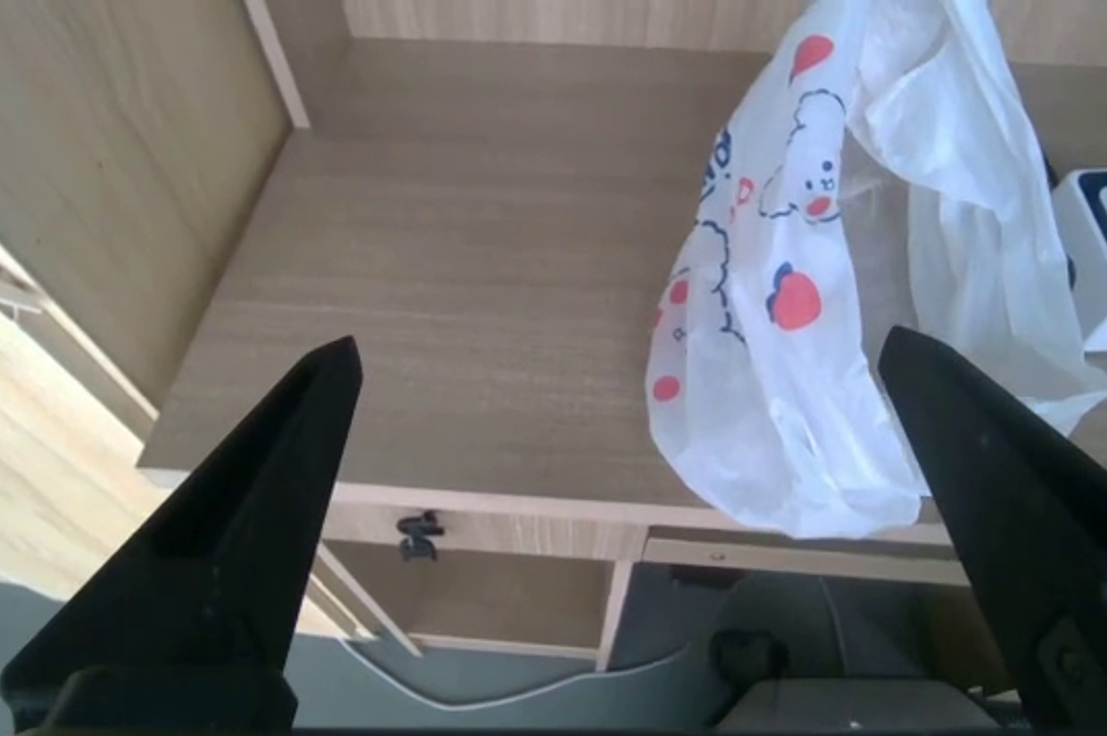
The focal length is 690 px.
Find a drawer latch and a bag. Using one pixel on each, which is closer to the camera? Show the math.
Drawer latch: pixel (419, 528), depth ≈ 45.5 cm
Bag: pixel (776, 435), depth ≈ 33.9 cm
Depths: 33.9 < 45.5
Closer: bag
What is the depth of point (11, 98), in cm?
34.8
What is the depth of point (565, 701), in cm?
101.0
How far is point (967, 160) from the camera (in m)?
0.439
